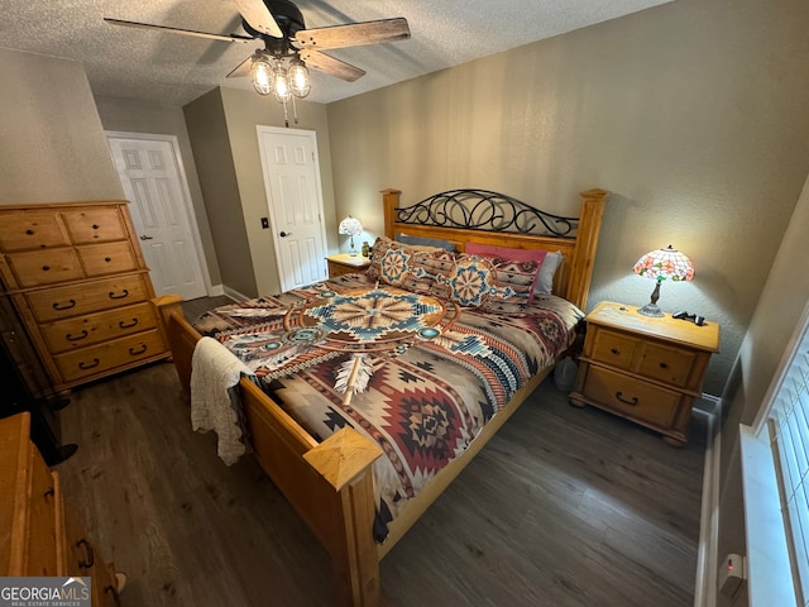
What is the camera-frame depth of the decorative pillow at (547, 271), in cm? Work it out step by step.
Edges: (556, 251), (541, 294)
True size across the view ≈ 34.5 cm
Size in pixels = √((556 − 541)² + (294 − 251)²) = 46 px
Focal length ≈ 320 px
Distance from the camera = focal length × true size ÷ size in pixels = 320 × 34.5 ÷ 46 = 240.0 cm
